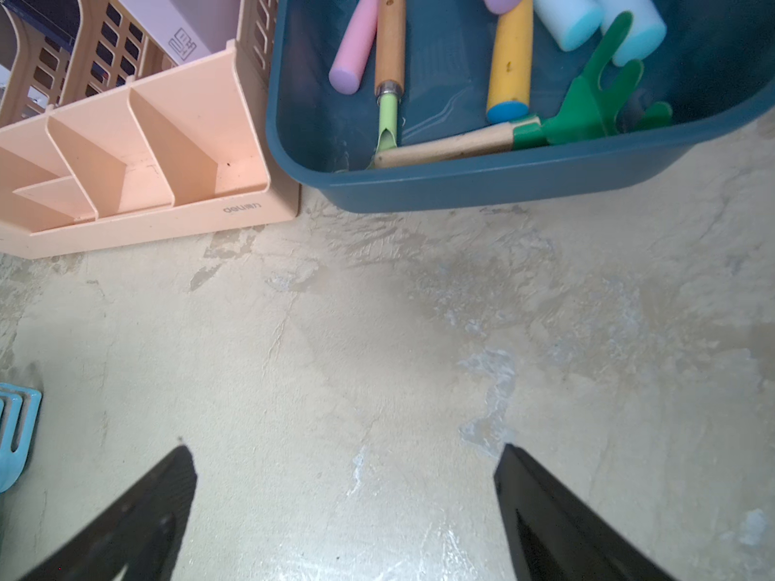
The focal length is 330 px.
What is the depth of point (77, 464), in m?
0.279
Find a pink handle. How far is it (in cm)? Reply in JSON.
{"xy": [353, 50], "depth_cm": 26.1}
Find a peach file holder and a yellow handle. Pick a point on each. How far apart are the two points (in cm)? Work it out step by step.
Peach file holder: at (138, 225), depth ≈ 27.4 cm
Yellow handle: at (509, 60), depth ≈ 20.9 cm
Gap in the image plane ≈ 29.3 cm
Depth gap = 27.4 - 20.9 = 6.5 cm
Distance = sqrt(gap in the image plane^2 + depth gap^2) = sqrt(29.3^2 + 6.5^2) = 30.0 cm
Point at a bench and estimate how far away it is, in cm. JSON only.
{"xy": [340, 327], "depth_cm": 23.5}
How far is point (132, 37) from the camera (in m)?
0.315
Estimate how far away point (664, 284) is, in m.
0.183
